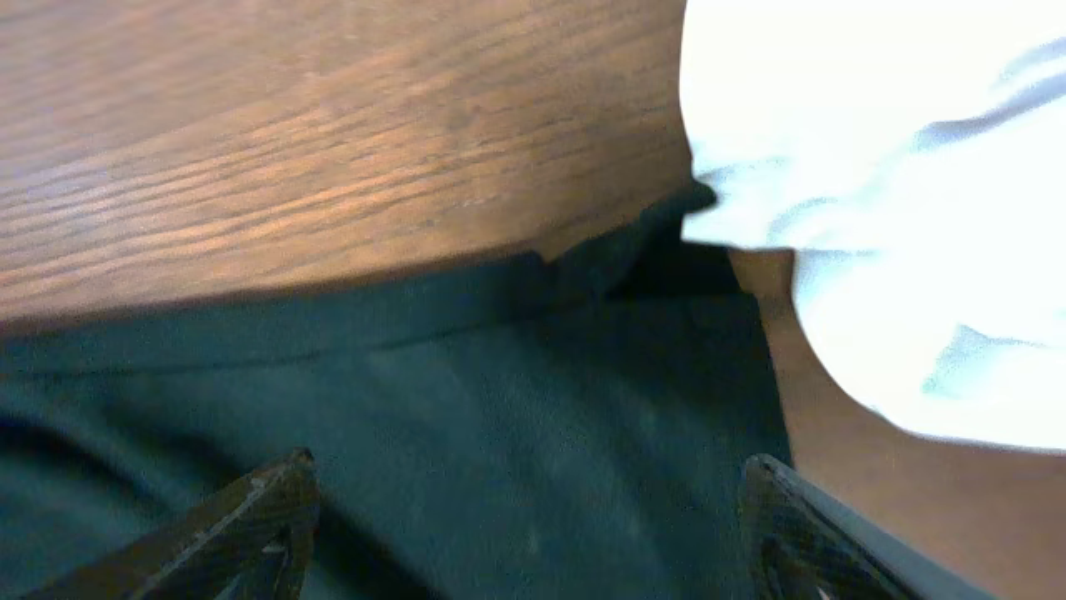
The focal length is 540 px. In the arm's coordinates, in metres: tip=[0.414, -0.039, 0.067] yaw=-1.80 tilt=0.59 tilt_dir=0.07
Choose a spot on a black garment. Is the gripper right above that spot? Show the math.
Black garment: pixel (527, 400)
Going straight down, the gripper lands at: (575, 444)
Gap right in the picture ≈ -0.014 m
Gap up in the picture ≈ 0.013 m
Picture right, in the arm's axes = (cos(yaw), sin(yaw)) = (cos(-1.80), sin(-1.80)) = (-0.227, -0.974)
Picture up, in the arm's axes = (-sin(yaw), cos(yaw)) = (0.974, -0.227)
Move = gap right · picture right + gap up · picture up = -0.014 · (-0.227, -0.974) + 0.013 · (0.974, -0.227) = (0.016, 0.011) m
New position = tip + move = (0.414, -0.039) + (0.016, 0.011) = (0.430, -0.028) m
Distance to move = √(0.016² + 0.011²) = 0.019 m
Lined up (within 0.02 m)? 0.019 < 0.02, so yes
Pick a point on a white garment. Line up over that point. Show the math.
White garment: pixel (875, 110)
Going straight down, the gripper lands at: (575, 444)
Gap right in the picture ≈ 0.086 m
Gap up in the picture ≈ 0.094 m
Picture right, in the arm's axes = (cos(yaw), sin(yaw)) = (cos(-1.80), sin(-1.80)) = (-0.227, -0.974)
Picture up, in the arm's axes = (-sin(yaw), cos(yaw)) = (0.974, -0.227)
Move = gap right · picture right + gap up · picture up = 0.086 · (-0.227, -0.974) + 0.094 · (0.974, -0.227) = (0.072, -0.105) m
New position = tip + move = (0.414, -0.039) + (0.072, -0.105) = (0.486, -0.144) m
Distance to move = √(0.072² + (-0.105)²) = 0.127 m
Lined up before the move (within 0.02 m)? 0.127 ≥ 0.02, so no
